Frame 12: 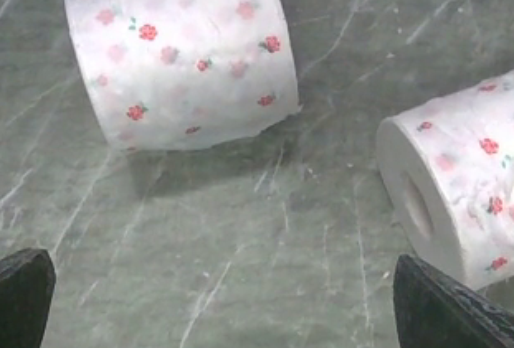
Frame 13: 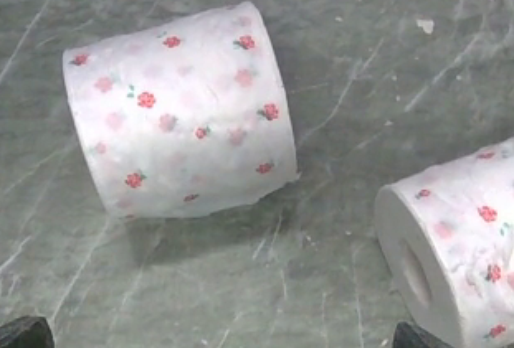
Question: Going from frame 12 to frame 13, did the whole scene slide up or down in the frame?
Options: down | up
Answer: down

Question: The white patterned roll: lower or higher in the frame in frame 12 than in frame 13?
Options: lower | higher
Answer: higher

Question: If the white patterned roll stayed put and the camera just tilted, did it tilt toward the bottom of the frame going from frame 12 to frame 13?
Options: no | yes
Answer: no

